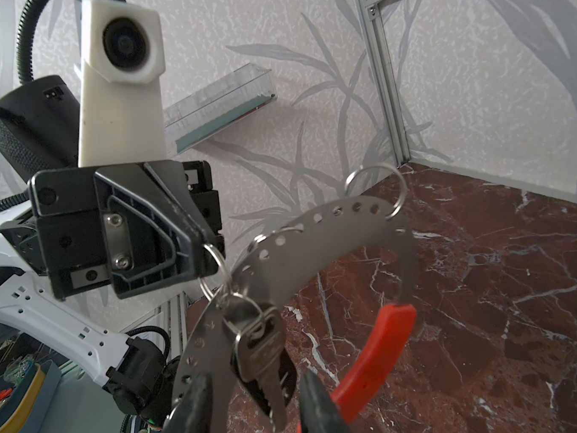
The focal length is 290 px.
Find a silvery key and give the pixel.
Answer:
(260, 352)

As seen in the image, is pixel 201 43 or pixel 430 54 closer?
pixel 201 43

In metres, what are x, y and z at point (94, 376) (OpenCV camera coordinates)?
(-0.281, 0.216, 0.377)

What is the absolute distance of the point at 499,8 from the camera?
20.35 inches

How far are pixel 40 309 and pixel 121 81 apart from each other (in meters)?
0.398

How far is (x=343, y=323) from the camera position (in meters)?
0.504

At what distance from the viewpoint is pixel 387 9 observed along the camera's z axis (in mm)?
686

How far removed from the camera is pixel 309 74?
28.41 inches

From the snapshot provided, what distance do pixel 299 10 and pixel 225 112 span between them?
297 mm

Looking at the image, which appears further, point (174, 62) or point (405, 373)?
point (174, 62)

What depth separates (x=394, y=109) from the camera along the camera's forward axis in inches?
31.95

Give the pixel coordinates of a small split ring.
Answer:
[215,263]

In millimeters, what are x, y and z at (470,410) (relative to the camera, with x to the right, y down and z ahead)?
(205, 208, 355)

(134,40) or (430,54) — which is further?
(430,54)

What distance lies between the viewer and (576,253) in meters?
0.460

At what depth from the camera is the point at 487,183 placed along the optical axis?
2.107 feet

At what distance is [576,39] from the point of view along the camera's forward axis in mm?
462

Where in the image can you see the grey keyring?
(339, 220)

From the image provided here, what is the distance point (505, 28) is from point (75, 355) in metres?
0.821

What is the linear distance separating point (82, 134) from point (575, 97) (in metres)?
0.658
